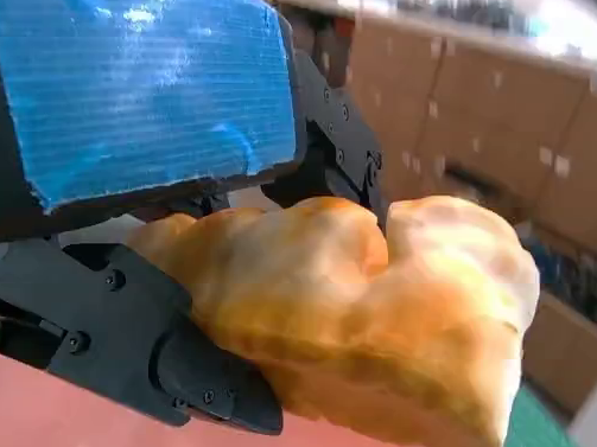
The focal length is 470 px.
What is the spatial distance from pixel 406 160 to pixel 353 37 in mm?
765

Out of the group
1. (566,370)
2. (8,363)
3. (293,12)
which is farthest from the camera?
(293,12)

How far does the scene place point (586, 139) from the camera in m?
1.526

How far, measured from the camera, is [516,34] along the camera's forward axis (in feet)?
6.169

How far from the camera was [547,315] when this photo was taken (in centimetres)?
133.1

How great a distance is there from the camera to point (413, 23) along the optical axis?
7.022 ft

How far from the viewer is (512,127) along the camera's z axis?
1.745 m

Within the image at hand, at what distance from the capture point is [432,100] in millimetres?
2057

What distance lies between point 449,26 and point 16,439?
2186mm

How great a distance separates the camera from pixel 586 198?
1528 millimetres

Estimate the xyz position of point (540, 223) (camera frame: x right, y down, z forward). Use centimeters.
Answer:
(86.9, 0.1, 166.8)

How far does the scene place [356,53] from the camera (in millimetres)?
2453

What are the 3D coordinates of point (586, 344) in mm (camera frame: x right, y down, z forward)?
(778, 327, 1233)

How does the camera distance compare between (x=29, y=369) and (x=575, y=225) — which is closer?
(x=29, y=369)

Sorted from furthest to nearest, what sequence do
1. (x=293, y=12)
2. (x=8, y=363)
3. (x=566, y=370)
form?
(x=293, y=12) → (x=566, y=370) → (x=8, y=363)

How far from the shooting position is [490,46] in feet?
5.934

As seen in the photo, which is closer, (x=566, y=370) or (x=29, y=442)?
(x=29, y=442)

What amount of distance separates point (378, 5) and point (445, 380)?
2629mm

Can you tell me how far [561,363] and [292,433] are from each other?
132.3cm

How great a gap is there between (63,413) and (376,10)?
2.484m

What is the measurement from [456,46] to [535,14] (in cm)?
31.0

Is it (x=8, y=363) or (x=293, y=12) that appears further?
(x=293, y=12)

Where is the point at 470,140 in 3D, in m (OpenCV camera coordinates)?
(0.695, -0.334, 1.900)
